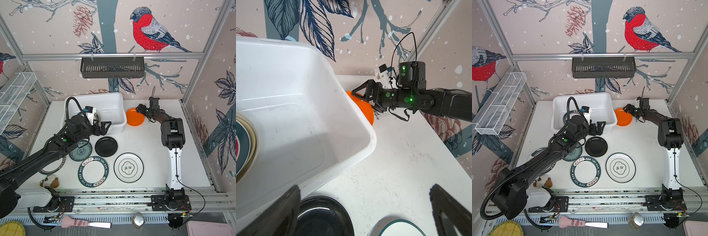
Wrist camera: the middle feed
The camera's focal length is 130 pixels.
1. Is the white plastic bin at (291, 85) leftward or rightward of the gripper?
Left
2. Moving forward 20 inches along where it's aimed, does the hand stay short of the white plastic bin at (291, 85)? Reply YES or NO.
NO
